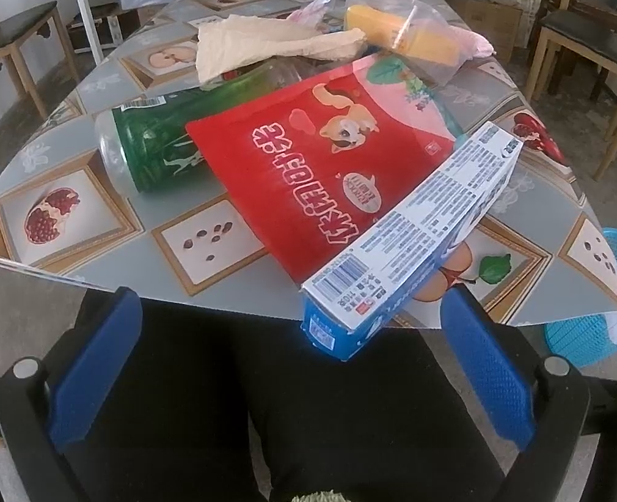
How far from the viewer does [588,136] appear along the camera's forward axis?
1108 mm

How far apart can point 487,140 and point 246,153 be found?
0.172 meters

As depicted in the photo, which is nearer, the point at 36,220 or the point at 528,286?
the point at 528,286

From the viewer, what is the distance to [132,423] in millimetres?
210

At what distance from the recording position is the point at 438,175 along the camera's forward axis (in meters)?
0.220

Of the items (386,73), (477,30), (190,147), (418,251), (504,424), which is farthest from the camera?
(477,30)

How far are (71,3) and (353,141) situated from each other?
205.8 centimetres

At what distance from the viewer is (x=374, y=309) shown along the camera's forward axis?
172mm

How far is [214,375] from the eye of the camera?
10.46 inches

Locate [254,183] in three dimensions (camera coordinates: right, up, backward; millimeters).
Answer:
(-33, 41, -226)

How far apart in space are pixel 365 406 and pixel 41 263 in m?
0.252

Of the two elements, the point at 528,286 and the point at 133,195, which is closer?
the point at 528,286

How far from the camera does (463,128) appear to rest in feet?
1.078

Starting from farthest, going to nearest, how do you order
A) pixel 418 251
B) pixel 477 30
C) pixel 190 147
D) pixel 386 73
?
pixel 477 30, pixel 386 73, pixel 190 147, pixel 418 251

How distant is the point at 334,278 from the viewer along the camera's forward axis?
7.12 inches

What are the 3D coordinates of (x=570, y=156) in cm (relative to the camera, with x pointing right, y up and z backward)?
(90.7, 27.9, -103.5)

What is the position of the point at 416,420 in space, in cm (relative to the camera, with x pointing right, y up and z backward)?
(7.0, -11.2, -22.0)

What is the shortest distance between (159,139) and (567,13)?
138.2 centimetres

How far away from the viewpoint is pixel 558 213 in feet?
0.838

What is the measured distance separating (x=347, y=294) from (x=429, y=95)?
8.33 inches

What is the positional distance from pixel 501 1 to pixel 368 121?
159.8 centimetres

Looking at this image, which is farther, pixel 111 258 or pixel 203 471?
pixel 111 258

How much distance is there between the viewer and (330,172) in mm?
253
